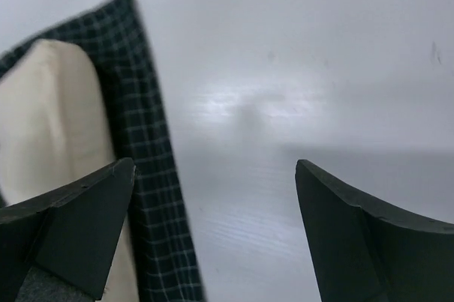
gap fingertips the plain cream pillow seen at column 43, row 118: 19.8cm.
